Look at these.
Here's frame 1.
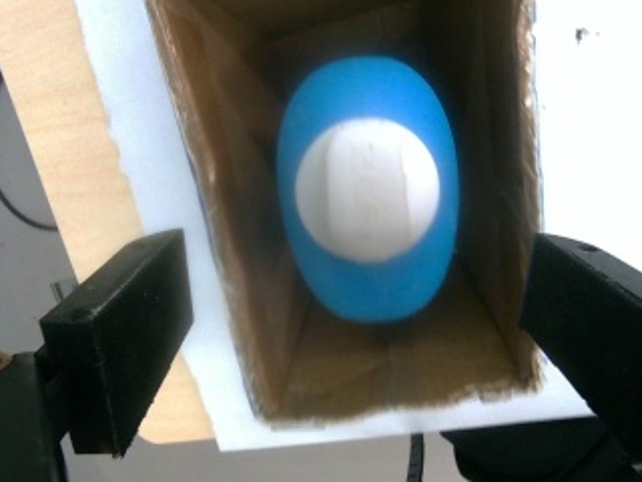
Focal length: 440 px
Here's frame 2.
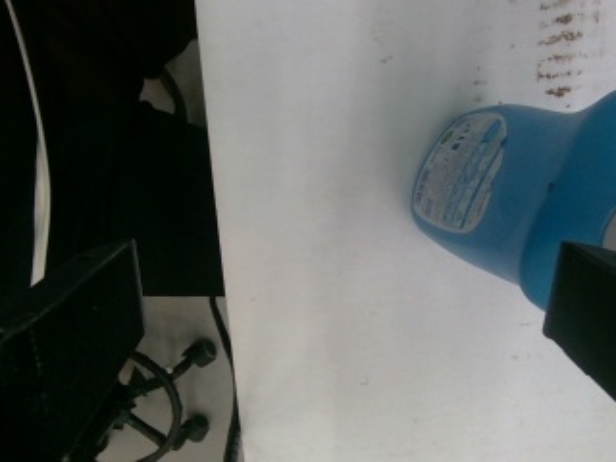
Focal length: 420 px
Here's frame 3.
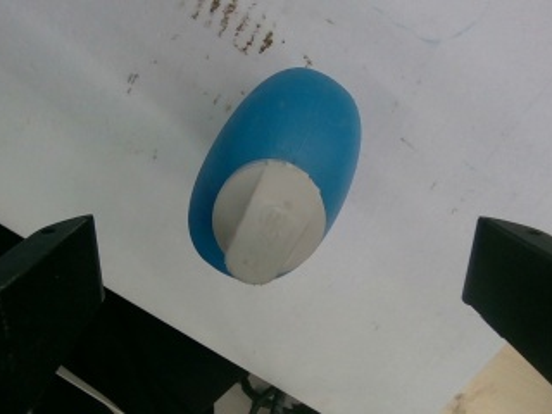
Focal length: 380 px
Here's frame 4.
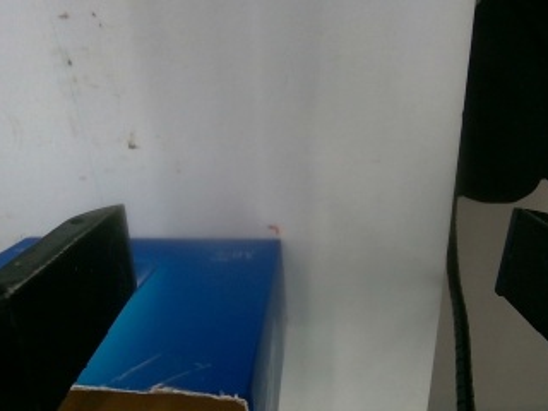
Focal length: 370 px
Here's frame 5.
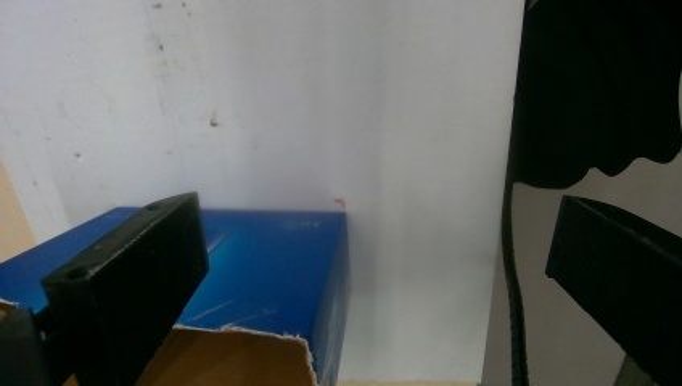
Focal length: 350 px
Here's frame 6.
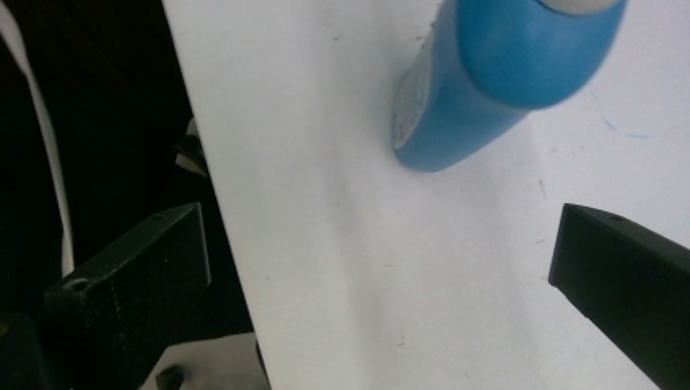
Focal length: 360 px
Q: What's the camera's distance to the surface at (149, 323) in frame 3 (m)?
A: 0.422 m
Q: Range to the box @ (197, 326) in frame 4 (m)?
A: 0.225 m
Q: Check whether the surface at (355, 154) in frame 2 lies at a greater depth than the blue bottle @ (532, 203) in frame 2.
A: yes
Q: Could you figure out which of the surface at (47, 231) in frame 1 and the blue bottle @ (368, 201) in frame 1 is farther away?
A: the surface at (47, 231) in frame 1
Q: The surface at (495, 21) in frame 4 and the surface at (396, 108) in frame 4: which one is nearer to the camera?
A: the surface at (396, 108) in frame 4
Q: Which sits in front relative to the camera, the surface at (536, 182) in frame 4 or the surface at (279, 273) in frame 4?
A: the surface at (279, 273) in frame 4
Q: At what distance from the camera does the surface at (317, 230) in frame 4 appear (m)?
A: 0.316 m
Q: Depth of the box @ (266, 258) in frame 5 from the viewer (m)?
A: 0.260 m
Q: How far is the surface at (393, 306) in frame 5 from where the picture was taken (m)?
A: 0.363 m
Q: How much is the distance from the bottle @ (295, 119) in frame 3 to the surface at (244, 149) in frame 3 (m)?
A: 0.020 m
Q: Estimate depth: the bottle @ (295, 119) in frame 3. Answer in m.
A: 0.125 m
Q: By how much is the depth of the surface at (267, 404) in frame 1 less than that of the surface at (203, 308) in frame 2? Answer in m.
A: 0.882 m
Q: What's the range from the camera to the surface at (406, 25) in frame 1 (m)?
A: 0.257 m
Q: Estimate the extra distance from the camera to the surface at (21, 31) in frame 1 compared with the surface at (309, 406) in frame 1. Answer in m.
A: 0.151 m
